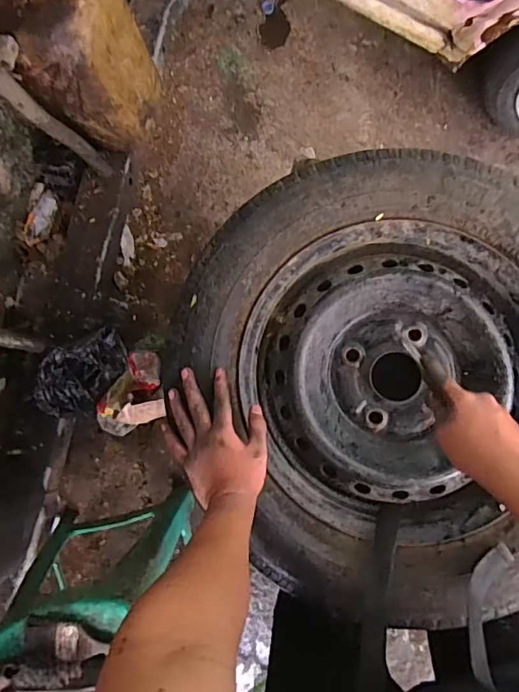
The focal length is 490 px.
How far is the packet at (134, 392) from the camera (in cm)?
122.5
